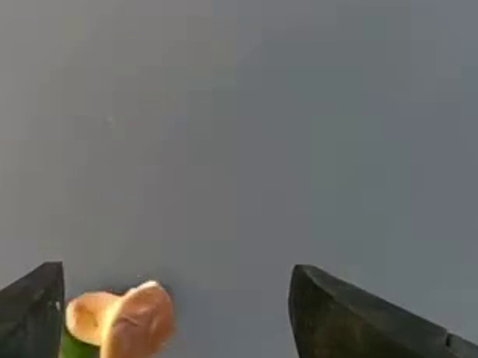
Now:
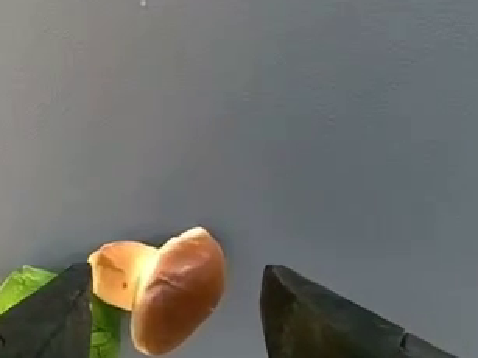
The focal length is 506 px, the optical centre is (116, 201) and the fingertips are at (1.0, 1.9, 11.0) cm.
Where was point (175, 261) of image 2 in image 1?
[134, 305]
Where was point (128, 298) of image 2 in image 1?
[98, 335]
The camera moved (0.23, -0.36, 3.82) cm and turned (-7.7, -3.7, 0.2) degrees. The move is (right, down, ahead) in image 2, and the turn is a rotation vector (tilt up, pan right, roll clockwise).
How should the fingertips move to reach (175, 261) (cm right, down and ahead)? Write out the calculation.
Match in image 1: (134, 305)
Lens distortion: small
Corrected for the turn = (134, 305) rotated by (7.7, 3.7, -0.2) degrees = (166, 236)
Disparity in y = 236 - 261 = -25 px
Pixels from centre = 236 - 201 = 35 px
Depth = (focal length * move down - pixels from centre * move ahead) / disparity = (506 * (-0.36) - 35 * 3.82) / (-25) = (-182.16 - 133.7) / (-25) = -315.86 / (-25) = 12.6 cm
Right of the camera = (x - centre x) * depth / focal length = (175 - 116) * 12.6 / 506 = 1.5 cm
Down from the camera = (y - centre y) * depth / focal length = (261 - 201) * 12.6 / 506 = 1.5 cm
Offset = (right, down, depth) - fingertips = (1.5, 1.5, 12.6) - (1.0, 1.9, 11.0) = (0.5, -0.4, 1.6) cm
Between the fingers? no
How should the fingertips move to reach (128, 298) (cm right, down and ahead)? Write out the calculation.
Match in image 1: (98, 335)
Lens distortion: small
Corrected for the turn = (98, 335) rotated by (7.7, 3.7, -0.2) degrees = (131, 264)
Disparity in y = 264 - 298 = -34 px
Pixels from centre = 264 - 201 = 63 px
Depth = (focal length * move down - pixels from centre * move ahead) / disparity = (506 * (-0.36) - 63 * 3.82) / (-34) = (-182.16 - 240.66) / (-34) = -422.82 / (-34) = 12.4 cm
Right of the camera = (x - centre x) * depth / focal length = (128 - 116) * 12.4 / 506 = 0.3 cm
Down from the camera = (y - centre y) * depth / focal length = (298 - 201) * 12.4 / 506 = 2.4 cm
Offset = (right, down, depth) - fingertips = (0.3, 2.4, 12.4) - (1.0, 1.9, 11.0) = (-0.7, 0.5, 1.4) cm
Between the fingers? maybe
